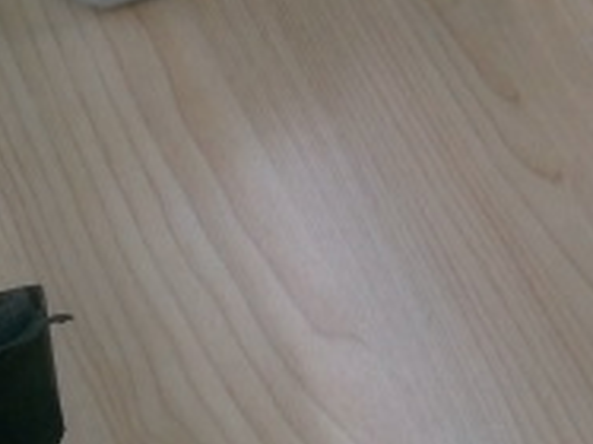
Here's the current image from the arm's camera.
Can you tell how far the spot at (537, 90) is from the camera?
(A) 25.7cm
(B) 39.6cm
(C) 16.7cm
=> A
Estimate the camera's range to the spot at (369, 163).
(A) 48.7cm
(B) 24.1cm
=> B
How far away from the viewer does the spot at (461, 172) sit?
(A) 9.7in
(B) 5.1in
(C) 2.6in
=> A
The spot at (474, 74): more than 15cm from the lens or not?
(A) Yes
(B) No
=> A
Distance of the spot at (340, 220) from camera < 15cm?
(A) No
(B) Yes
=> A
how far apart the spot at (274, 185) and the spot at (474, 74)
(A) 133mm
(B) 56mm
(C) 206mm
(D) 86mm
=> D
